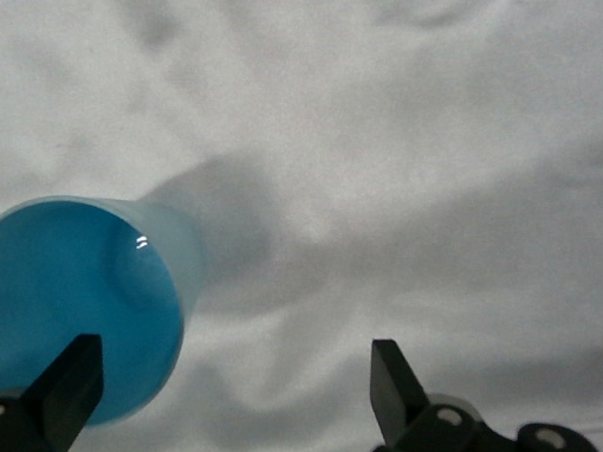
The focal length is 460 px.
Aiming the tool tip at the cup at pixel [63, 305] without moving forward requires seven centimetres left and one centimetre up.
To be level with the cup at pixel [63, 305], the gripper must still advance three centimetres.
